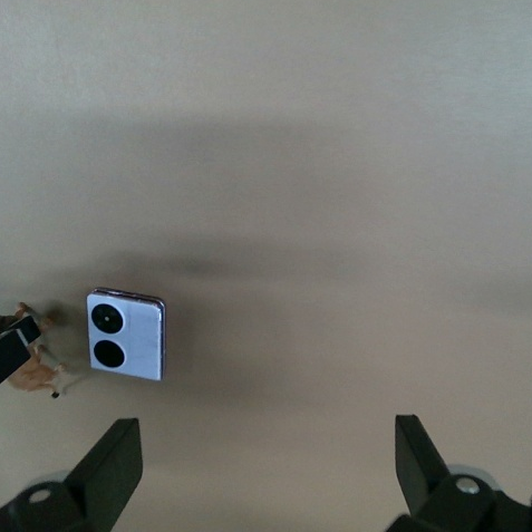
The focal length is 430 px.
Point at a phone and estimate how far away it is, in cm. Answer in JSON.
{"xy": [127, 320], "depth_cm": 40.3}
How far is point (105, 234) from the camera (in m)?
0.394
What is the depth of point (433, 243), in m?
0.357
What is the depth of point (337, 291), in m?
0.383
